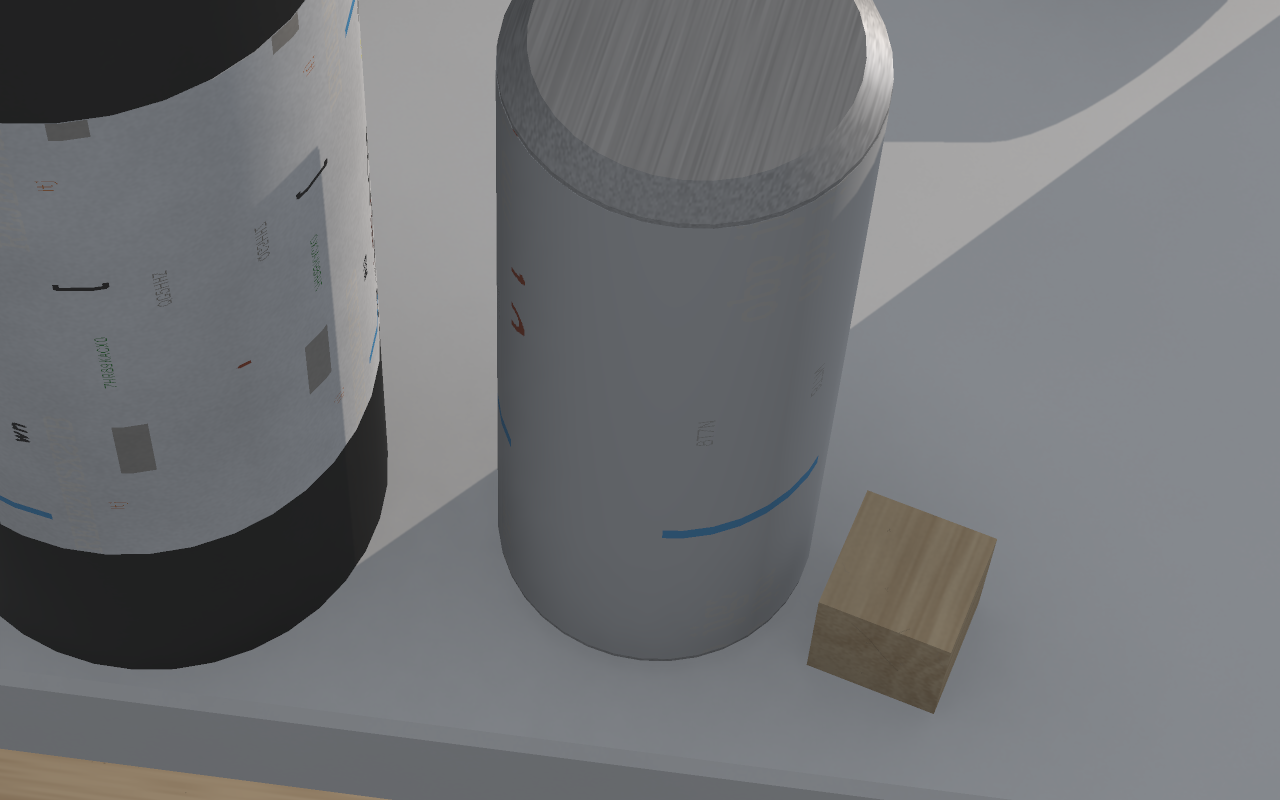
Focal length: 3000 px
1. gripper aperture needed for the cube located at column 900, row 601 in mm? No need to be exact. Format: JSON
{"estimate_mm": 23}
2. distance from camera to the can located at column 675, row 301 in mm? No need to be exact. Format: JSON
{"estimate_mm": 400}
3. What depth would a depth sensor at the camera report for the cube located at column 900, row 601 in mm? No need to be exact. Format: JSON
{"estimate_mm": 479}
